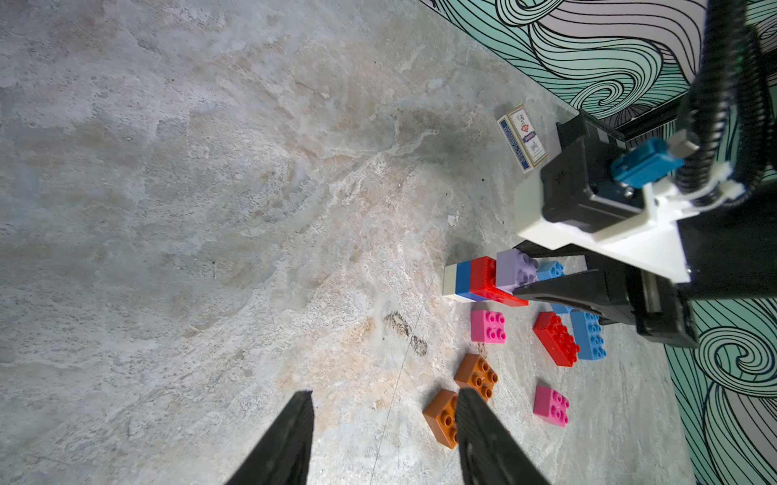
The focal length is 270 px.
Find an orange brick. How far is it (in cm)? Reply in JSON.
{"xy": [476, 376], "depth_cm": 27.2}
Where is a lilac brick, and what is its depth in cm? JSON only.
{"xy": [516, 265], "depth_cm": 24.7}
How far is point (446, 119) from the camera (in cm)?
37.1
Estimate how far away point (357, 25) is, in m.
0.330
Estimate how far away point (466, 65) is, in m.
0.428
